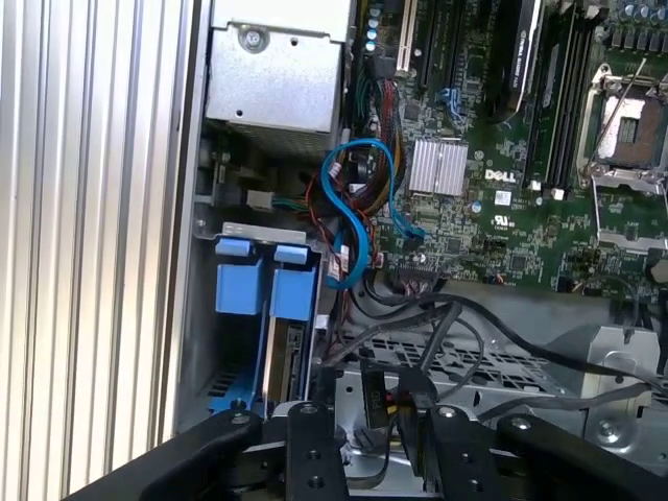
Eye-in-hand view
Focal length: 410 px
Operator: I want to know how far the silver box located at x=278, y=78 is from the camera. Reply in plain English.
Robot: Depth: 19.9cm.
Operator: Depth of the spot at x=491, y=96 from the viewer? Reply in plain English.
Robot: I'd estimate 30.3cm.
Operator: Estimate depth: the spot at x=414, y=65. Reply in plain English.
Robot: Maybe 33.2cm.
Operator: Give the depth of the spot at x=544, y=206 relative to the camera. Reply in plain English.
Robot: 34.7cm from the camera.
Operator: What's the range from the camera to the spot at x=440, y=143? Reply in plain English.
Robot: Its depth is about 33.5cm.
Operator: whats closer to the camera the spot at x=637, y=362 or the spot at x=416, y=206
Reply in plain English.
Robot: The spot at x=637, y=362 is closer to the camera.
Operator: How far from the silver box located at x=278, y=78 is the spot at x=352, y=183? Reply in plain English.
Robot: Around 13.1cm.
